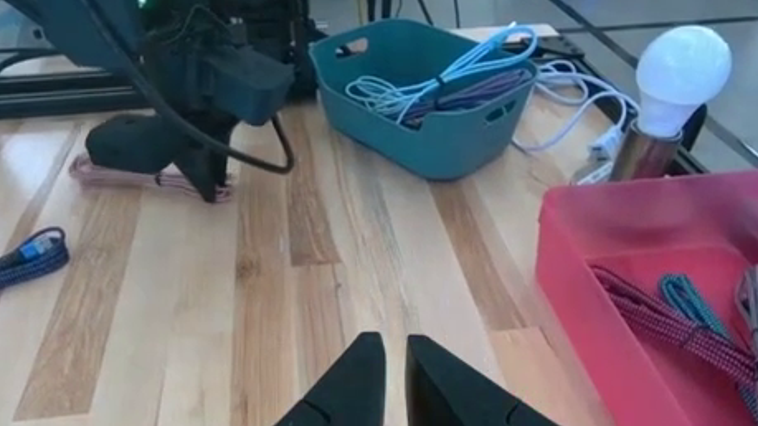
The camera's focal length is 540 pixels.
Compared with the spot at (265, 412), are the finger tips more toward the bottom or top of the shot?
top

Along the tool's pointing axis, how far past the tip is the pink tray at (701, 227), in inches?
12.2

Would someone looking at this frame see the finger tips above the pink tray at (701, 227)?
nope

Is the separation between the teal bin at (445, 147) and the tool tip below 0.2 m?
nope

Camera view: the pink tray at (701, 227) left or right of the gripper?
right

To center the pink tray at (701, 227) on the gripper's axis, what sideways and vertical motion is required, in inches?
right: 10.6; down: 2.6

